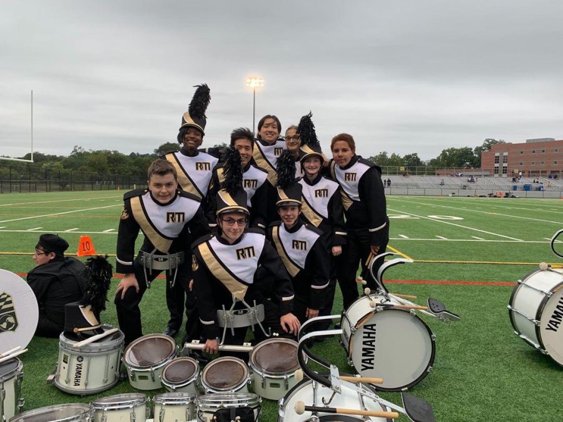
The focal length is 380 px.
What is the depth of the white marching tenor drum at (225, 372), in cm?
271.7
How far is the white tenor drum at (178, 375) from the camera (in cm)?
277.9
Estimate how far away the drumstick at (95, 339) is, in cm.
294.5
